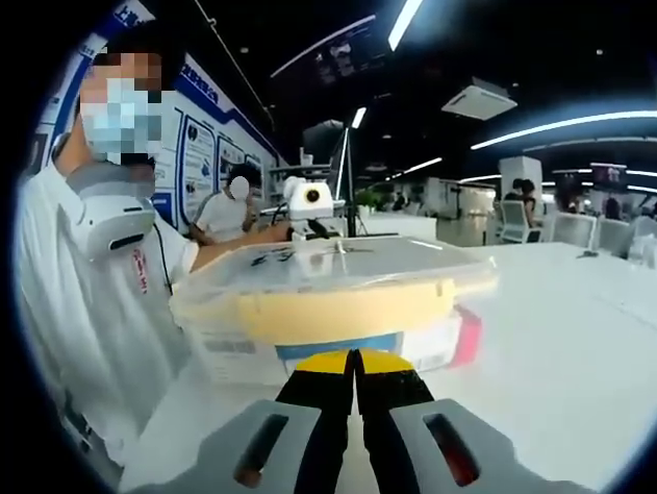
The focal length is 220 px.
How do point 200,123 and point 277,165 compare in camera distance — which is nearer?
point 200,123

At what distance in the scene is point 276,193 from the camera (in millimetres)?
4765

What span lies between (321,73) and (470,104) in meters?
3.068

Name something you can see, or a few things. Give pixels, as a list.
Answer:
- clear plastic storage bin (330, 310)
- white shirt (101, 310)
- white table (580, 341)

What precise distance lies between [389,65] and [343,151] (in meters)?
0.359

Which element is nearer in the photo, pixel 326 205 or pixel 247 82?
pixel 326 205

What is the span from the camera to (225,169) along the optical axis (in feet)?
8.191

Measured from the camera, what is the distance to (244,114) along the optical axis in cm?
282.5

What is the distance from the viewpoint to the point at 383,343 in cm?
12.7

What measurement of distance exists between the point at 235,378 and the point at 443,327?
0.162m

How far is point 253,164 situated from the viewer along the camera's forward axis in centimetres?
353.4

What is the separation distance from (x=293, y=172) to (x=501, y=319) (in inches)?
191.96

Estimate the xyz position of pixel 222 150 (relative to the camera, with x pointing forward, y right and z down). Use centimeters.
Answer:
(237.3, -135.3, -119.7)

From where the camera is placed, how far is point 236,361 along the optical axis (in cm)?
13.5

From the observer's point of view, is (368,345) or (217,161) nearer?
(368,345)

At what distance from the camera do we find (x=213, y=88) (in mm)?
1832

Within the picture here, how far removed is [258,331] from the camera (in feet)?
0.395

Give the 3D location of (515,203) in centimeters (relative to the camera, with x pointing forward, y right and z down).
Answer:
(188.9, 217.1, -53.6)
